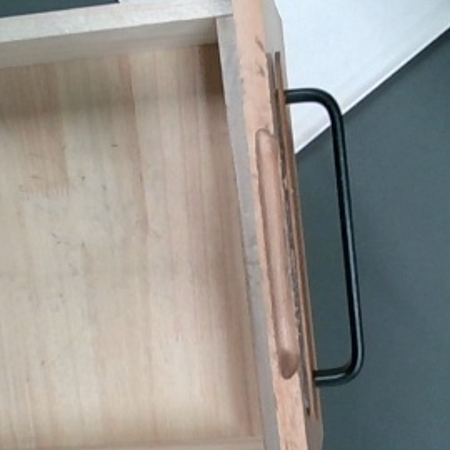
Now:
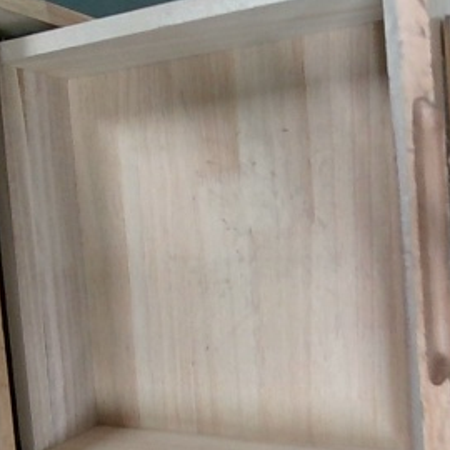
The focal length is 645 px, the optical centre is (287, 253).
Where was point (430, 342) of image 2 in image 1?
[278, 341]
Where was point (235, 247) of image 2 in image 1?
[68, 261]
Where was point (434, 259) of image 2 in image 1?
[276, 269]
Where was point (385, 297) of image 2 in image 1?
[221, 300]
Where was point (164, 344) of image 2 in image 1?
out of view
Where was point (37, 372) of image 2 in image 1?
out of view
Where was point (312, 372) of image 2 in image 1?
[155, 376]
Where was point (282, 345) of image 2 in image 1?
[123, 353]
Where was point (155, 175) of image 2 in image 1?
out of view
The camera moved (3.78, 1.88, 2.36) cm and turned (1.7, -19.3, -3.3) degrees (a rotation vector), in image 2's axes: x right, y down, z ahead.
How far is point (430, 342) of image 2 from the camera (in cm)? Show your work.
In image 1: (278, 341)
Lens distortion: small
Corrected for the turn = (278, 341) rotated by (-1.7, 19.3, 3.3) degrees = (497, 372)
Shift in x = 497 - 430 = 67 px
Pixels from centre = 497 - 287 = 210 px
Depth = (focal length × move right - pixels from centre × move ahead) / shift = (645 × 3.78 - 210 × 2.36) / 67 = (2438.1 - 495.6) / 67 = 1942.5 / 67 = 29.0 cm
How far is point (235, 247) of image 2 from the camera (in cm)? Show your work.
In image 1: (68, 261)
Lens distortion: small
Corrected for the turn = (68, 261) rotated by (-1.7, 19.3, 3.3) degrees = (292, 274)
Shift in x = 292 - 235 = 57 px
Pixels from centre = 292 - 287 = 5 px
Depth = (focal length × move right - pixels from centre × move ahead) / shift = (645 × 3.78 - 5 × 2.36) / 57 = (2438.1 - 11.8) / 57 = 2426.3 / 57 = 42.6 cm
